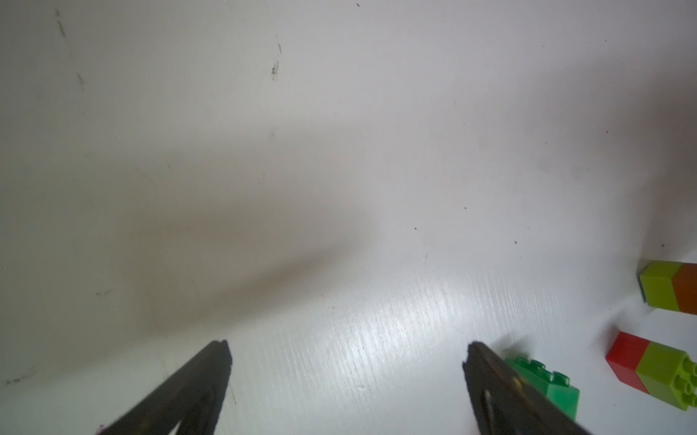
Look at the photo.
**Question:** How much lateral travel brings the tool tip in line with the green brick? Answer in centimeters. Round it.
**Answer:** 13 centimetres right

**Question:** Tell me whether the jaws would still fall short of the green brick once pushed 2.1 centimetres along their axis. Yes or no?
**Answer:** Yes

